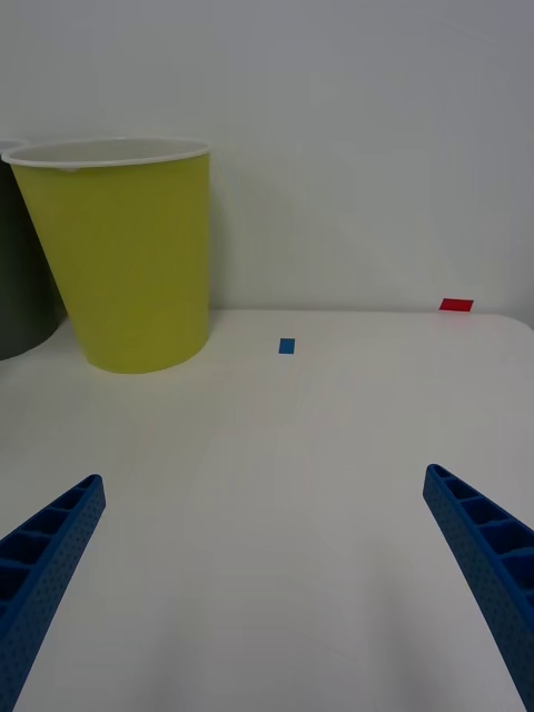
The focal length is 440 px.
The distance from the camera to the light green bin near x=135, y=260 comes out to 425 millimetres.
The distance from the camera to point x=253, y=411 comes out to 436 millimetres.
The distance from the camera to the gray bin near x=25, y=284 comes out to 523 millimetres.
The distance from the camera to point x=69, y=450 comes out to 402 millimetres.
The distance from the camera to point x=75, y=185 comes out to 375 millimetres.
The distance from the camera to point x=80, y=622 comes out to 274 millimetres.
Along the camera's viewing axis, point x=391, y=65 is 450 millimetres out.
